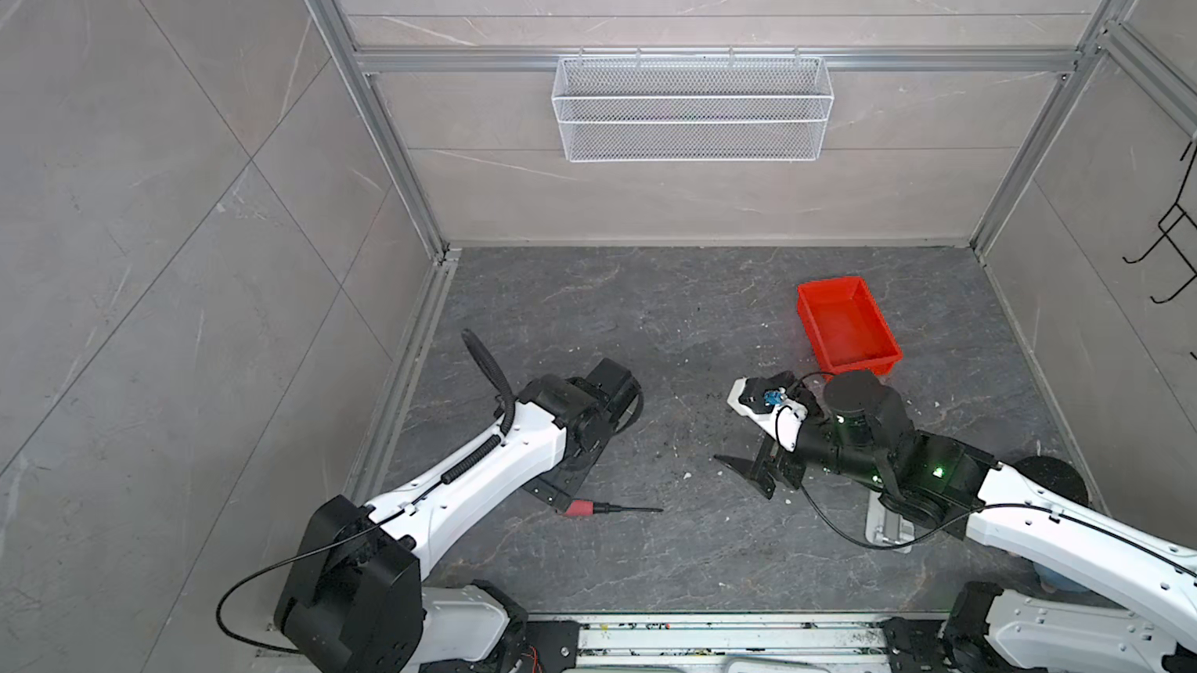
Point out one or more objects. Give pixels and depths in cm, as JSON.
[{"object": "white wire mesh basket", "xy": [762, 110], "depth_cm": 91.3}]
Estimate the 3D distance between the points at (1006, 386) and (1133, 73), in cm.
52.7
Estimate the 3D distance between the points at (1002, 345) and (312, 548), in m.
1.095
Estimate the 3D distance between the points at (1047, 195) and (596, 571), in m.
1.038
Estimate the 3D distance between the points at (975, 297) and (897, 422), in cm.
73.0
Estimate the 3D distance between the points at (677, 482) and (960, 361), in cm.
57.2
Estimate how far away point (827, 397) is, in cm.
56.2
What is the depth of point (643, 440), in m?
0.945
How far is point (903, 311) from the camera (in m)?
1.130
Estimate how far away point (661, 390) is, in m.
1.013
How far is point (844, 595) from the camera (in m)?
0.800
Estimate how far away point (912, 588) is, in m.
0.806
